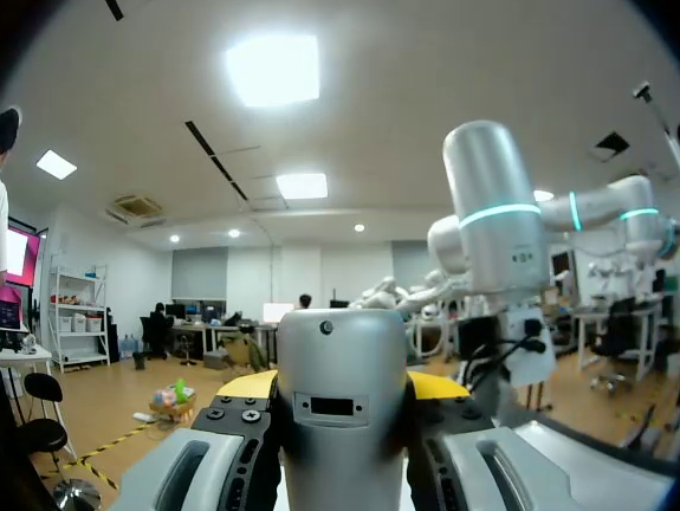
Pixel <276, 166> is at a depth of 2.65 metres.
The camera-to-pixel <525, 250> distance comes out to 0.18 metres.
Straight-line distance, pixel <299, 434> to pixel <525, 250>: 0.23 metres.
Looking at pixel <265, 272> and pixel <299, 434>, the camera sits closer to pixel <299, 434>.
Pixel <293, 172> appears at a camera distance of 2.81 metres.
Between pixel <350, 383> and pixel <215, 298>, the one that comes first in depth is pixel <350, 383>.
